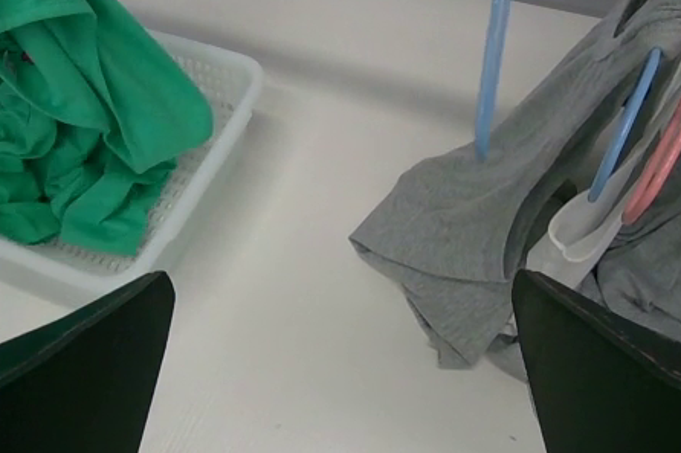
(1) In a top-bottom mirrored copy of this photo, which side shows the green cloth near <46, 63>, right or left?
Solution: left
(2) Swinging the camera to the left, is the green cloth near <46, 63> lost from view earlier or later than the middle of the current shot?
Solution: later
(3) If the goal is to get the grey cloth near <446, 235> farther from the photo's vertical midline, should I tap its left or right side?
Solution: left
